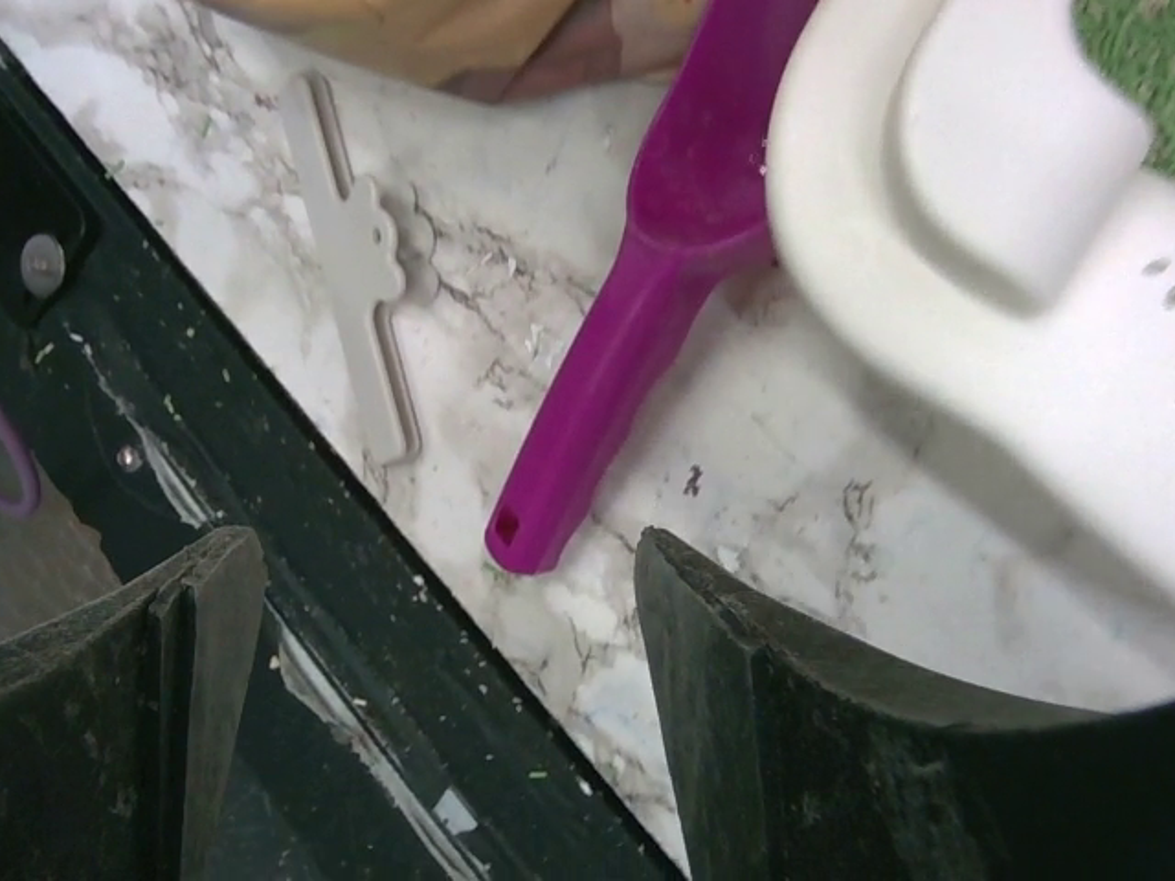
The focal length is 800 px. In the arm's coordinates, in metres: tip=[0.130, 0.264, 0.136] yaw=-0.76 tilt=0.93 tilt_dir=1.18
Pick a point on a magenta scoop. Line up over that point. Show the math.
Magenta scoop: at (694, 239)
Spot straight below the gripper: (629, 493)
Error right in the image ~ 0.030 m
Error up in the image ~ 0.070 m
Image right, in the arm's axes = (cos(yaw), sin(yaw)) = (cos(-0.76), sin(-0.76)) = (0.725, -0.689)
Image up, in the arm's axes = (-sin(yaw), cos(yaw)) = (0.689, 0.725)
Move = error right * image right + error up * image up = 0.030 * (0.725, -0.689) + 0.070 * (0.689, 0.725) = (0.070, 0.030) m
Goal = tip + move = (0.130, 0.264) + (0.070, 0.030) = (0.200, 0.294) m
Length of the move = sqrt(0.070**2 + 0.030**2) = 0.076 m
Lined up already (within 0.02 m)? 0.076 >= 0.02, so no
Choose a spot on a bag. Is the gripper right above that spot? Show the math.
Bag: at (494, 50)
Spot straight below the gripper: (629, 493)
Error right in the image ~ -0.023 m
Error up in the image ~ 0.126 m
Image right, in the arm's axes = (cos(yaw), sin(yaw)) = (cos(-0.76), sin(-0.76)) = (0.725, -0.689)
Image up, in the arm's axes = (-sin(yaw), cos(yaw)) = (0.689, 0.725)
Move = error right * image right + error up * image up = -0.023 * (0.725, -0.689) + 0.126 * (0.689, 0.725) = (0.070, 0.107) m
Goal = tip + move = (0.130, 0.264) + (0.070, 0.107) = (0.200, 0.371) m
Length of the move = sqrt(0.070**2 + 0.107**2) = 0.128 m
Lined up (within 0.02 m)? 0.128 >= 0.02, so no
